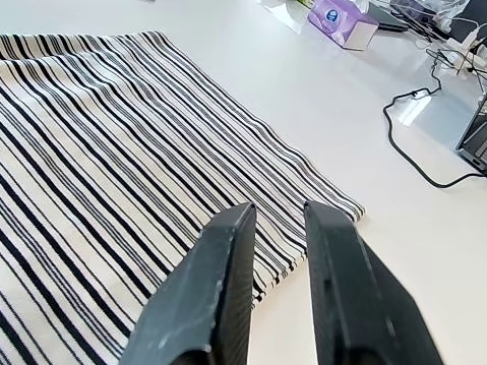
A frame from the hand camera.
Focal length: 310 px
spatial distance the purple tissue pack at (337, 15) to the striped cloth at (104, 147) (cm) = 59
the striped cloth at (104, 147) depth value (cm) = 24
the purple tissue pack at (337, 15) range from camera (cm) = 65
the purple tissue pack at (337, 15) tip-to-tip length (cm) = 15
